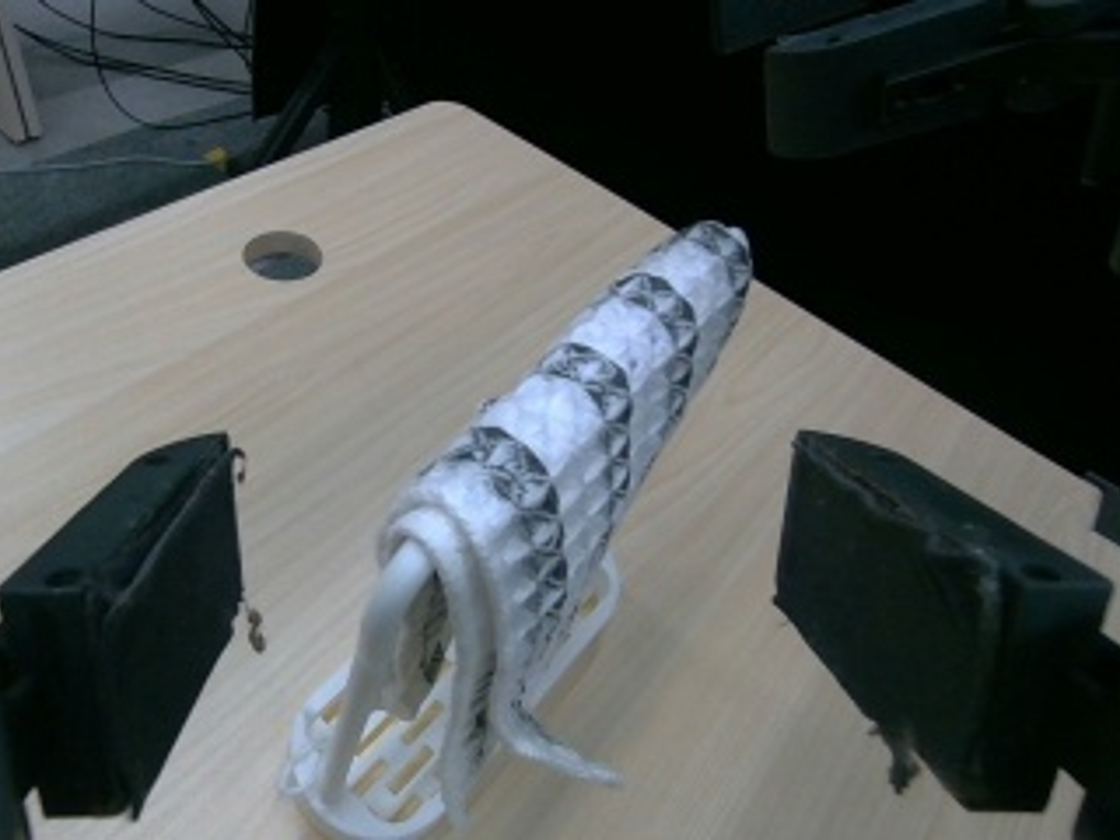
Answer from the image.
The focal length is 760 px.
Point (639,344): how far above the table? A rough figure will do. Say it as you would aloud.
One hundred ninety-four millimetres.
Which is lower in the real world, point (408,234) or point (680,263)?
Point (408,234).
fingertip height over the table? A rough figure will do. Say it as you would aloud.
Two hundred twenty-three millimetres.
